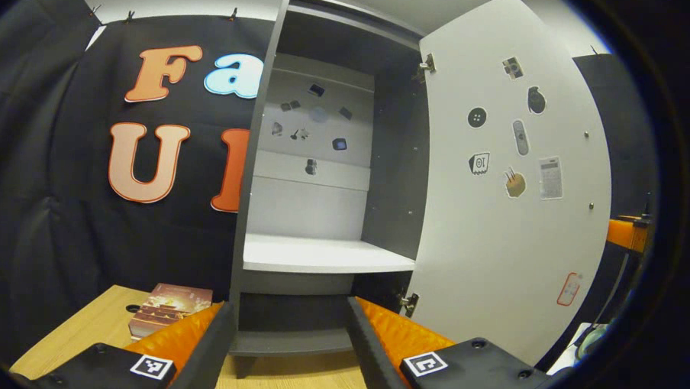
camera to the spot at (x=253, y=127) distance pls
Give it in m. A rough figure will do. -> I'd estimate 0.33 m.
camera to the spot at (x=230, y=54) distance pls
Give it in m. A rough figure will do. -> I'd estimate 0.72 m.
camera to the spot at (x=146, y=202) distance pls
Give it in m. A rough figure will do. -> I'd estimate 0.61 m.
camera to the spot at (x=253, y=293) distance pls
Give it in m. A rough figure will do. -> I'd estimate 0.60 m.
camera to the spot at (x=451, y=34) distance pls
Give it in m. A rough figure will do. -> I'd estimate 0.39 m.
